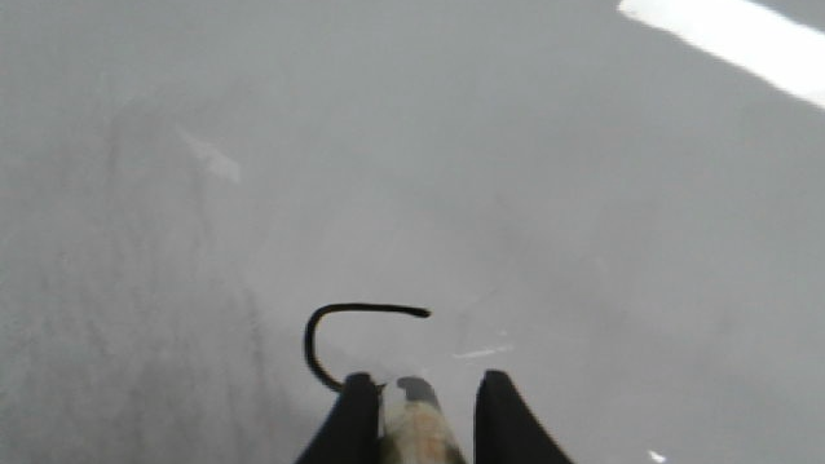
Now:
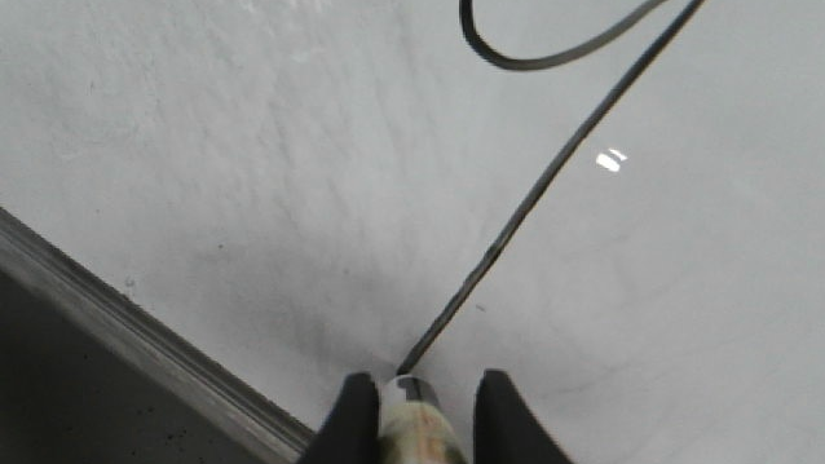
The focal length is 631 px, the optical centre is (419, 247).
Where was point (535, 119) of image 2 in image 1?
hidden
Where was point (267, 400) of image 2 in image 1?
out of view
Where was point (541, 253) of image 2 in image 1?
out of view
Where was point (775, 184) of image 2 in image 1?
out of view
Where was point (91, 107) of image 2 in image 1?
out of view
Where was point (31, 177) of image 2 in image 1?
out of view
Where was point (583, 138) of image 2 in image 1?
hidden
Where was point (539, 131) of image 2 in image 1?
hidden
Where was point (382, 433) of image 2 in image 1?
on the gripper
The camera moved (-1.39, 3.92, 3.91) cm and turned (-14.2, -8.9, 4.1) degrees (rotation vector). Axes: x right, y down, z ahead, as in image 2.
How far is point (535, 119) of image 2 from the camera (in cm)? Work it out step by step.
Same point in image 1: hidden, so can't triangulate
Estimated depth ≈ 16.2 cm
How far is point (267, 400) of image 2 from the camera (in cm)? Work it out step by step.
Same point in image 1: out of view, so can't triangulate
Estimated depth ≈ 21.0 cm
